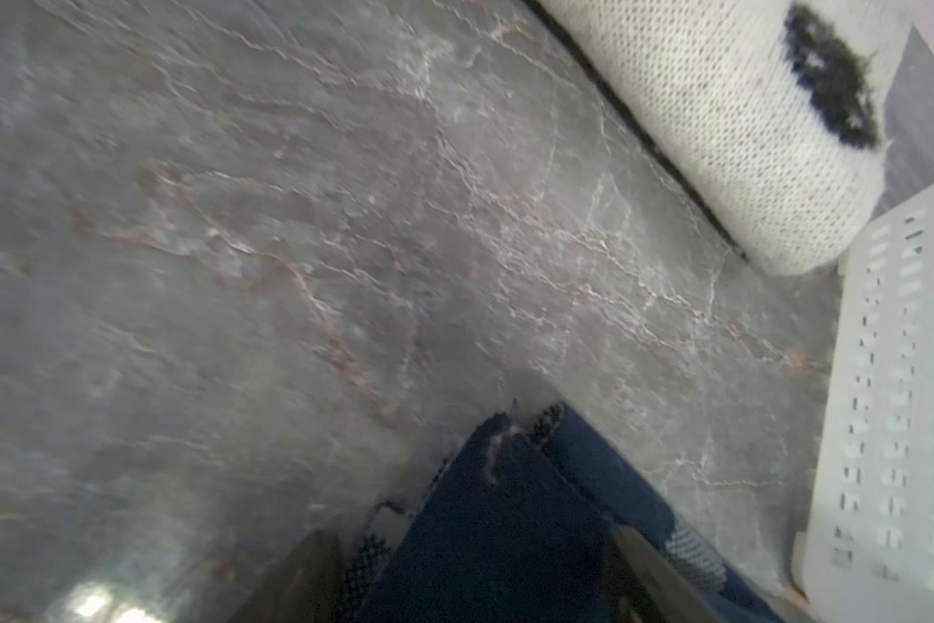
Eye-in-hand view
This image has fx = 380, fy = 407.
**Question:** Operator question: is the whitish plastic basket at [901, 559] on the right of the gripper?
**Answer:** Yes

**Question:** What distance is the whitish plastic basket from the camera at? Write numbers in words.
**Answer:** Thirteen centimetres

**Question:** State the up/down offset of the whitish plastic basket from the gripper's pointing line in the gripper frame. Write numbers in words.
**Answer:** Down four centimetres

